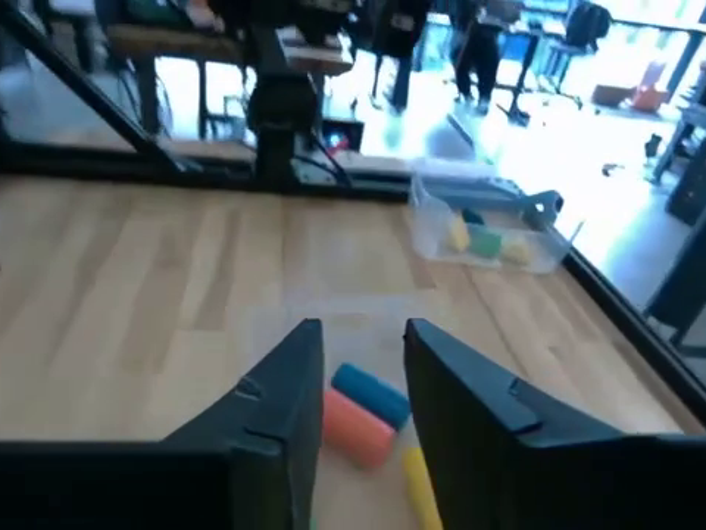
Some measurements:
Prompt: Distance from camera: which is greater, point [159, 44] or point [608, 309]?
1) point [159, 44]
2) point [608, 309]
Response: 1)

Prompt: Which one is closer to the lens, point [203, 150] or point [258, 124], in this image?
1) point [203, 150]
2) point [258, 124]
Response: 2)

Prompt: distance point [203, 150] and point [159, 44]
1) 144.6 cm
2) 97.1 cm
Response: 2)

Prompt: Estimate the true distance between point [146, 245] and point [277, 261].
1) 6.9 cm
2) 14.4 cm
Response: 2)

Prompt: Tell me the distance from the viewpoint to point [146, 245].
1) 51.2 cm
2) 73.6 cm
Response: 1)

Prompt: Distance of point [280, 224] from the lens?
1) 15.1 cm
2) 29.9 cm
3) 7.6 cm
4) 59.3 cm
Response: 4)

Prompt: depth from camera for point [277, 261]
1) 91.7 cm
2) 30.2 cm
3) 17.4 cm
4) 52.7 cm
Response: 4)

